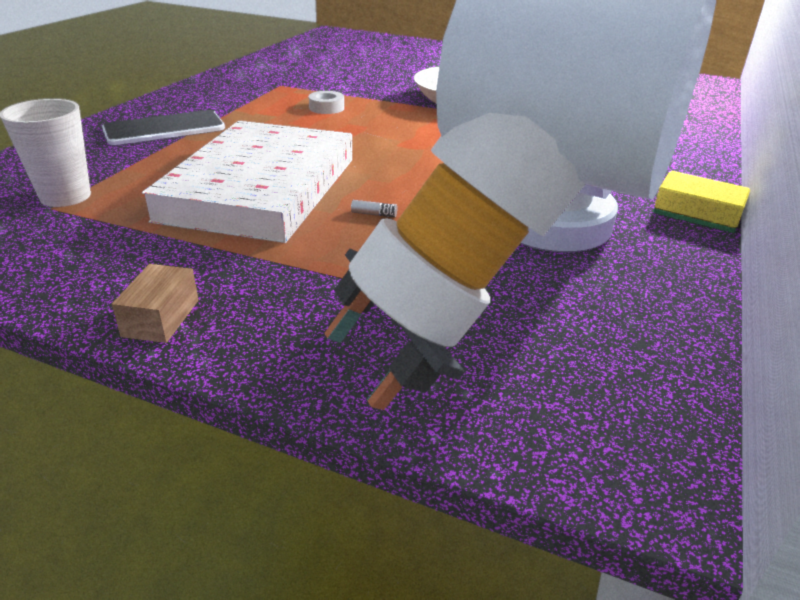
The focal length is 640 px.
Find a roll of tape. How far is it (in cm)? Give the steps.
Location: (326, 102)
Edges: (309, 102), (343, 102)
Apparent size = 343 - 309 = 34 px
Actual size ≈ 5.2 cm
Distance from the camera = focal length · actual size / apparent size = 640 · 5.2 / 34 = 97.9 cm
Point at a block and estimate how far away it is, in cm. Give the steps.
Location: (155, 303)
Edges: (128, 337), (180, 268)
Apparent size = √((180 - 128)² + (337 - 268)²) = 86 px
Actual size ≈ 7.2 cm
Distance from the camera = focal length · actual size / apparent size = 640 · 7.2 / 86 = 53.6 cm
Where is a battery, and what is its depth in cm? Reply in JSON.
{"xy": [374, 208], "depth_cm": 71.0}
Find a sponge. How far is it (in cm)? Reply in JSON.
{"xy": [701, 201], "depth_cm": 70.7}
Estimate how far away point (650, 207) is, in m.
0.754
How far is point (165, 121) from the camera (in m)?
0.924
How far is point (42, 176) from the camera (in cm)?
69.1
